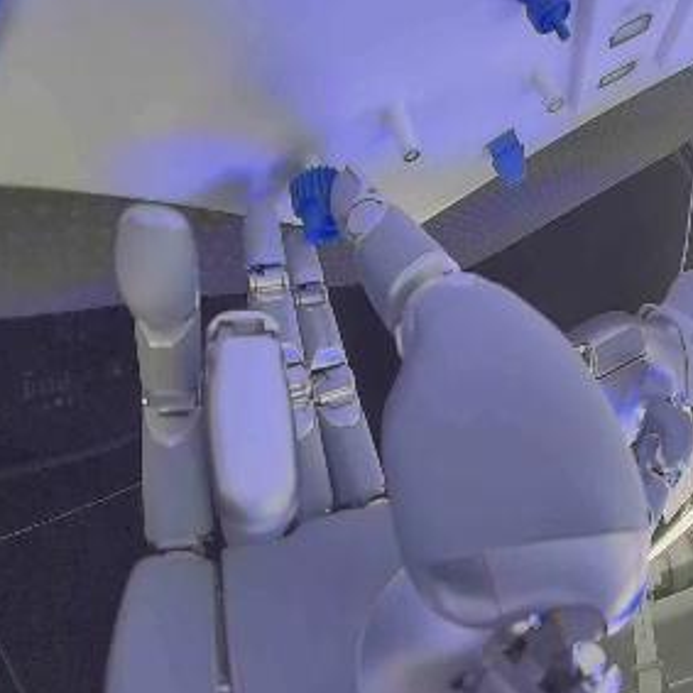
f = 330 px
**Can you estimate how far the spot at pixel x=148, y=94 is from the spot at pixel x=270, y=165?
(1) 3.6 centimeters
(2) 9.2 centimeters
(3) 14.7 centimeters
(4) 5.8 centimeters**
4

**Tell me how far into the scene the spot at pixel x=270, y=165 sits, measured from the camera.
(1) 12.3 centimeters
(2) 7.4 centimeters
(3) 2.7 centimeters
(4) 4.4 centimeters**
1

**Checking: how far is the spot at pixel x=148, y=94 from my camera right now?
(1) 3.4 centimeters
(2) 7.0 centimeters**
2

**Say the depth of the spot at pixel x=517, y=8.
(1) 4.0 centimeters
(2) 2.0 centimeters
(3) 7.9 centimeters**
3

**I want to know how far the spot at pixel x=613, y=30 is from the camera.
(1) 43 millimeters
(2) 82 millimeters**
2

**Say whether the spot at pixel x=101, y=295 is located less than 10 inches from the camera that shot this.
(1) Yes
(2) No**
1

